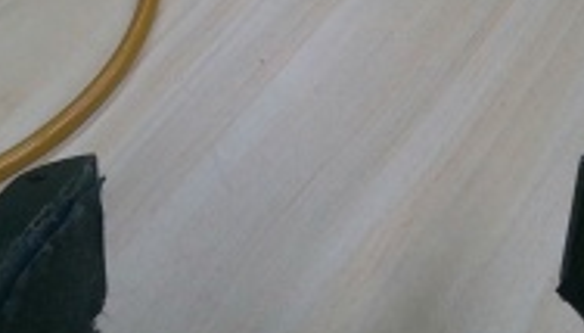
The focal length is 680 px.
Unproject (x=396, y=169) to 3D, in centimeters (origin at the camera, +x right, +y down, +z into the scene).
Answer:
(2.5, 0.1, 16.6)

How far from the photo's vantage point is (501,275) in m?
0.15

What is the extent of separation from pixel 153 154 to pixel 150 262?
0.095 ft

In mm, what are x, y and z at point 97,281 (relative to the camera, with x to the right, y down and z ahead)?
(-27, 16, 92)

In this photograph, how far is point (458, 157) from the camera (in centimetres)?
16.9

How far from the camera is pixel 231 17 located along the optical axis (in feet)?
0.63

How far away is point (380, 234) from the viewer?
0.514ft

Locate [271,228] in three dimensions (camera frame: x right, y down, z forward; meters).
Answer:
(-0.005, 0.014, 0.157)

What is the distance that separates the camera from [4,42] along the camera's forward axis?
0.600ft

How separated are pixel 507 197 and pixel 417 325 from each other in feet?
0.13

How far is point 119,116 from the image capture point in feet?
0.56

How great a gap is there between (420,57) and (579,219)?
0.10m

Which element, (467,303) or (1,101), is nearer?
(467,303)

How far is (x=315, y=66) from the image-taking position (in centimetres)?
18.2

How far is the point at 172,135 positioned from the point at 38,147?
3.3 centimetres

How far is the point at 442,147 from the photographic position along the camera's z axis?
0.557ft

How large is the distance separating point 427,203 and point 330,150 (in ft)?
0.09

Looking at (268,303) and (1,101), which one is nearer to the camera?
(268,303)

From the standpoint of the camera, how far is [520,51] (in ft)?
0.61

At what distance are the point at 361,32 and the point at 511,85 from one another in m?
0.04
